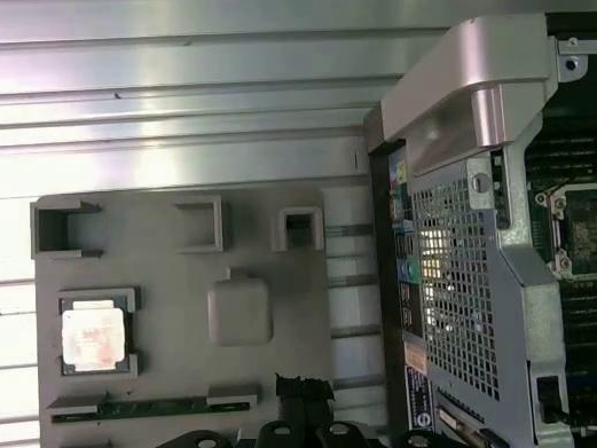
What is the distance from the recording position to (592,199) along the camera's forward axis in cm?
36.9

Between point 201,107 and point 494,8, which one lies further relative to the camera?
point 494,8

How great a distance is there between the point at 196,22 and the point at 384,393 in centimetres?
32.9

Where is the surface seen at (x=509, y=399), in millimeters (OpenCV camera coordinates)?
(97, 81, 213)

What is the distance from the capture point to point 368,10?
1.223ft

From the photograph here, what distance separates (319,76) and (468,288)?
8.16 inches

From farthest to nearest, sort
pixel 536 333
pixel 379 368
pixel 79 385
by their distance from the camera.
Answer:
pixel 379 368
pixel 79 385
pixel 536 333

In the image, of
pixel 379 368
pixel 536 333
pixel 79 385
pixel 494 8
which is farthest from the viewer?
pixel 494 8

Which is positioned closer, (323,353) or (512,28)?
(512,28)

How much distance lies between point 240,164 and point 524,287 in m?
0.22

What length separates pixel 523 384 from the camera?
0.20 m

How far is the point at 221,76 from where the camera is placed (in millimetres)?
355

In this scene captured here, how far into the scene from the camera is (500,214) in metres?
0.22

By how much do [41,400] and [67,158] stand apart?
0.591ft

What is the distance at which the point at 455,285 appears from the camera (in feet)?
0.85

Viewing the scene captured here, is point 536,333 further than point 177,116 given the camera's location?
No

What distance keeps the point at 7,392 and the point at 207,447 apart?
30.4 cm

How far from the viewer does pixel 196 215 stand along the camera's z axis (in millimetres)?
340

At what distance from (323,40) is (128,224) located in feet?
0.69

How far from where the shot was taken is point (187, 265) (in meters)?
0.34

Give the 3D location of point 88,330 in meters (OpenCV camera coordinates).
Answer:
(-0.149, 0.075, 0.313)

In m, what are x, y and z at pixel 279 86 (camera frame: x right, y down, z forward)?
(-0.016, -0.109, 0.361)

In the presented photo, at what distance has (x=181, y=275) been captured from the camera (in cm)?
33.7
